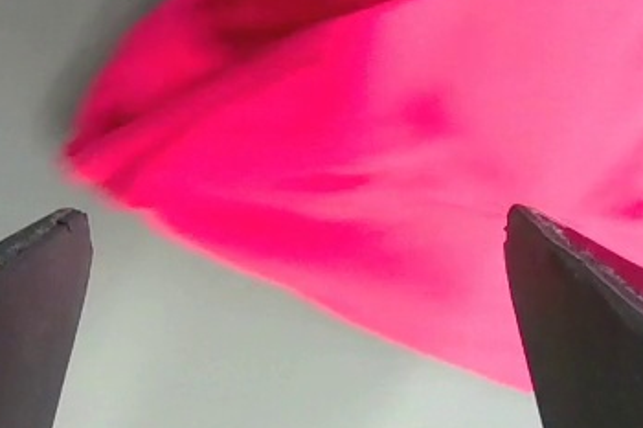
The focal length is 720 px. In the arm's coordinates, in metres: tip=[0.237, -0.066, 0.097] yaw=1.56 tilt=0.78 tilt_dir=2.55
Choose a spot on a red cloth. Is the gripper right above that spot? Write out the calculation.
Red cloth: pixel (581, 6)
Going straight down, the gripper lands at: (181, 142)
Error right in the picture ~ 0.161 m
Error up in the picture ~ 0.033 m
Picture right, in the arm's axes = (cos(yaw), sin(yaw)) = (cos(1.56), sin(1.56)) = (0.011, 1.000)
Picture up, in the arm's axes = (-sin(yaw), cos(yaw)) = (-1.000, 0.011)
Move = error right * picture right + error up * picture up = 0.161 * (0.011, 1.000) + 0.033 * (-1.000, 0.011) = (-0.031, 0.161) m
Target = tip + move = (0.237, -0.066) + (-0.031, 0.161) = (0.206, 0.095) m
Length of the move = sqrt((-0.031)**2 + 0.161**2) = 0.164 m
Lined up (within 0.02 m)? 0.164 >= 0.02, so no
